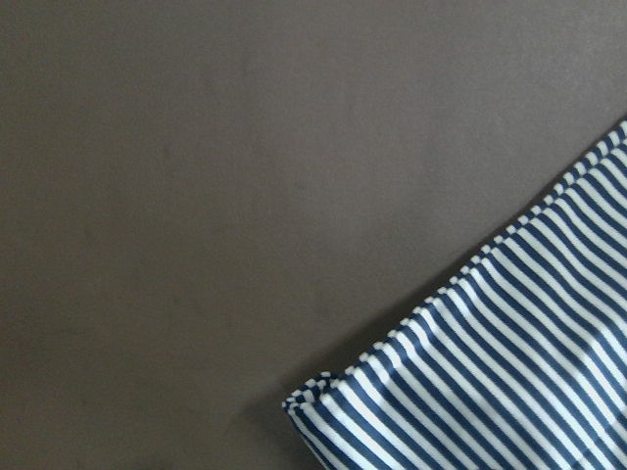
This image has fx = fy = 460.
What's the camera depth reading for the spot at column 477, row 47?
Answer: Around 172 millimeters
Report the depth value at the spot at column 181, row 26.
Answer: Around 159 millimeters
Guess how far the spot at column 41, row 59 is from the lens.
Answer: Around 154 millimeters
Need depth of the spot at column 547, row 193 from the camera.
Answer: Around 176 millimeters
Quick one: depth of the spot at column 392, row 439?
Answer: Around 155 millimeters
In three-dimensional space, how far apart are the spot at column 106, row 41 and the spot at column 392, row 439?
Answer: Around 168 millimeters
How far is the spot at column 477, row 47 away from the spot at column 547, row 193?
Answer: Around 62 millimeters
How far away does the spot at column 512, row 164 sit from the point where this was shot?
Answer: Around 175 millimeters
